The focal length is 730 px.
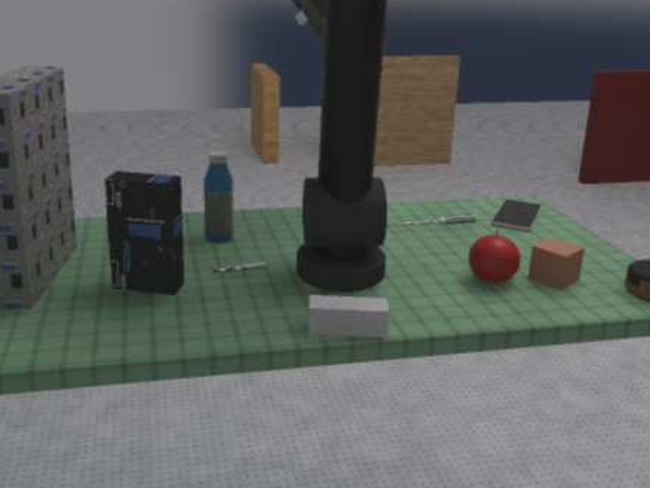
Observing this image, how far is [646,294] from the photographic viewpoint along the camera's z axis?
1.036m

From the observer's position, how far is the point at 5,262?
0.912 meters

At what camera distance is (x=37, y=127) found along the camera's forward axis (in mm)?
933

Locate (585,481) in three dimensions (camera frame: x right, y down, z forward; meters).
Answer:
(0.595, 0.543, 1.749)

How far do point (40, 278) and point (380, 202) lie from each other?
0.476 m

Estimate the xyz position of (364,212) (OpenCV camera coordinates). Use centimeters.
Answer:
(5.3, -4.4, 100.4)

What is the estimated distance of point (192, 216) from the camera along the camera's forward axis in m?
1.285

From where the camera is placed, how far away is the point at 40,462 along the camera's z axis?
1.704 metres

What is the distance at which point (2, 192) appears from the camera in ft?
2.875

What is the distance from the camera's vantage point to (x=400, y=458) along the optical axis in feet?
5.872

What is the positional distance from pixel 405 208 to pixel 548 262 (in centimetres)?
36.2

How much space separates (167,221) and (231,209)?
0.221m

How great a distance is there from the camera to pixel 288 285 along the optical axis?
1041 millimetres

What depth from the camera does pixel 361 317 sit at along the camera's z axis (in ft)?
2.969

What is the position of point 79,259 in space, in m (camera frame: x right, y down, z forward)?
(-0.376, 0.023, 1.096)
